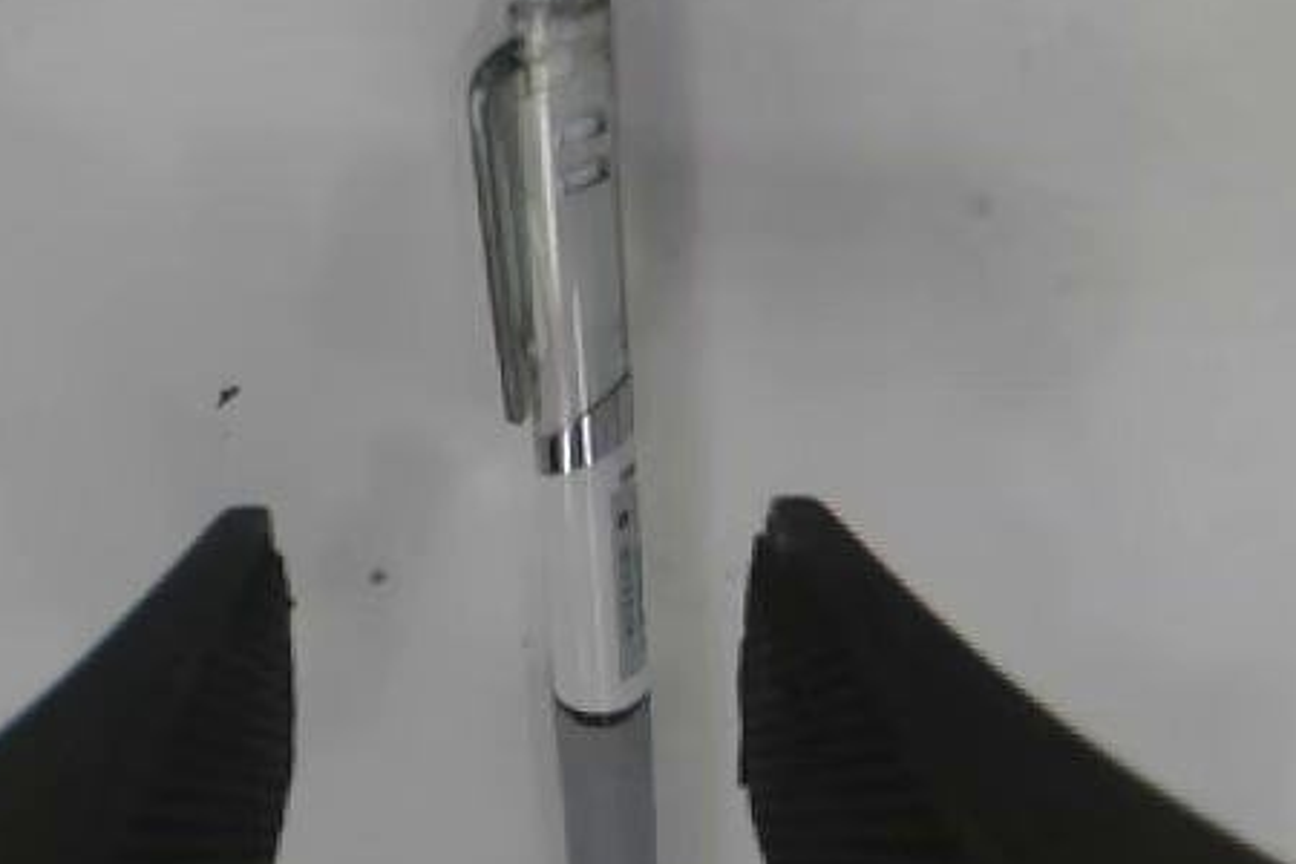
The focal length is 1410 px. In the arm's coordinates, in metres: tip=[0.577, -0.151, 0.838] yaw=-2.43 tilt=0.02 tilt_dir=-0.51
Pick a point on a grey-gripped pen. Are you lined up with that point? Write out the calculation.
Grey-gripped pen: pixel (583, 563)
Going straight down, the gripper lands at: (506, 344)
Error right in the image: about 0.009 m
Error up in the image: about -0.028 m
Image right, in the arm's axes = (cos(yaw), sin(yaw)) = (cos(-2.43), sin(-2.43)) = (-0.757, -0.653)
Image up, in the arm's axes = (-sin(yaw), cos(yaw)) = (0.653, -0.757)
Move = error right * image right + error up * image up = 0.009 * (-0.757, -0.653) + (-0.028) * (0.653, -0.757) = (-0.025, 0.015) m
Goal = tip + move = (0.577, -0.151) + (-0.025, 0.015) = (0.552, -0.136) m
Length of the move = sqrt((-0.025)^2 + 0.015^2) = 0.029 m
Lined up (within 0.02 m)? 0.029 >= 0.02, so no
